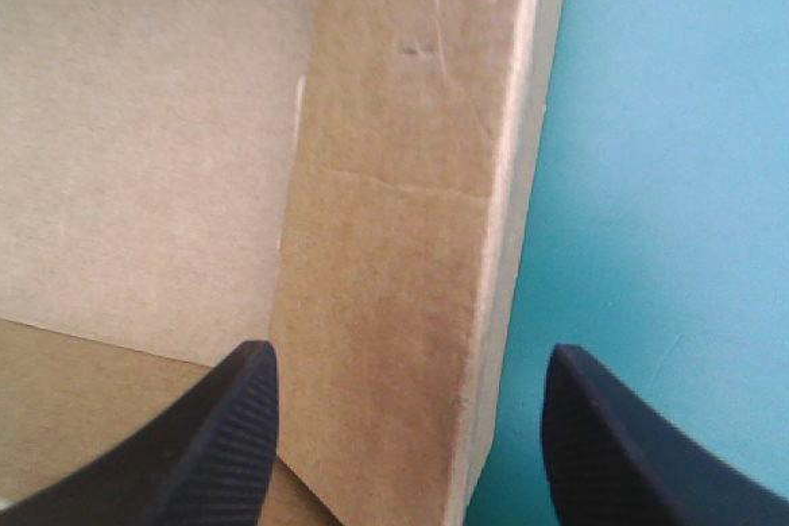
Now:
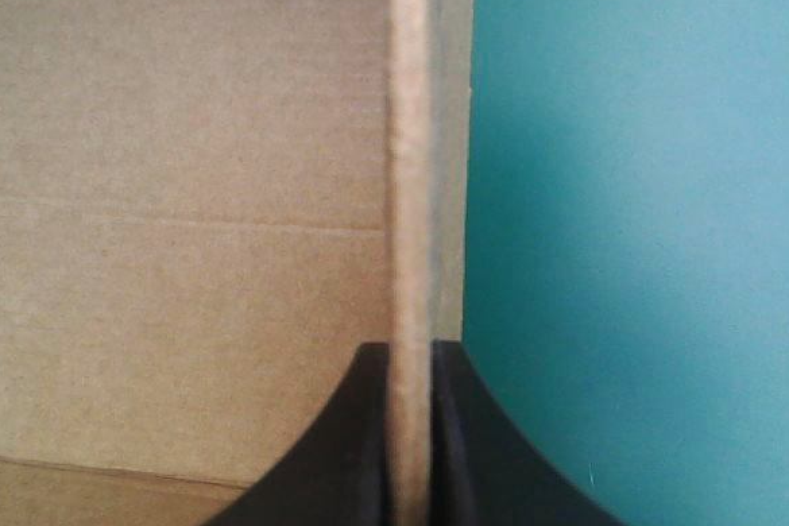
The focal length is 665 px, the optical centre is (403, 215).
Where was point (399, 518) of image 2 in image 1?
moved
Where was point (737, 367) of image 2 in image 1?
[743, 254]
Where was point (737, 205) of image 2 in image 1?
[755, 70]
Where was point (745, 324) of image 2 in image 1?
[755, 206]
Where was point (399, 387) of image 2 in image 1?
moved
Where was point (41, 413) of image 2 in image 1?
out of view
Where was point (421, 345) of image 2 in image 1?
moved
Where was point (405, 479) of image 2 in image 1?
moved
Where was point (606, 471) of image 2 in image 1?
hidden
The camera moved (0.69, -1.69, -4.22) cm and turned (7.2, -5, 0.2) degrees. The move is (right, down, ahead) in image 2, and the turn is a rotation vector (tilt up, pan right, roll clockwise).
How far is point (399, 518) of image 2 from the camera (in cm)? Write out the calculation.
Same point in image 1: it moved, so can't triangulate
Depth: about 9.6 cm
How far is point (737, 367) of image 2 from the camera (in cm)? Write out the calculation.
Same point in image 1: (743, 254)
Lens distortion: small
Without the rotation = (743, 254) rotated by (-7.2, 5, -0.2) degrees = (826, 342)
Shift in x = 826 - 737 = 89 px
Pixels from centre = 826 - 403 = 423 px
Depth = (focal length * move right - pixels from centre * move ahead) / shift = (665 * 0.69 - 423 * (-4.22)) / 89 = (458.85 - (-1785.06)) / 89 = 2243.91 / 89 = 25.2 cm
